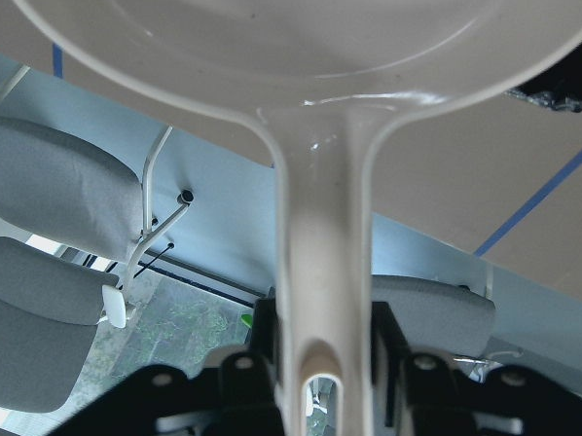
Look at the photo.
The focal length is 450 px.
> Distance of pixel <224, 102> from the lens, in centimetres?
Its depth is about 15.0 cm.
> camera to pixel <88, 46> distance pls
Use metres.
Maybe 0.131 m.
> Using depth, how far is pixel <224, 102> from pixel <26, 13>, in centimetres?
It's about 6.0 cm.
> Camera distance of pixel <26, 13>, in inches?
Its depth is about 4.7 in.
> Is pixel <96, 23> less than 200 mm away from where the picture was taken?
yes
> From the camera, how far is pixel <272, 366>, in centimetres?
Its depth is about 11.6 cm.
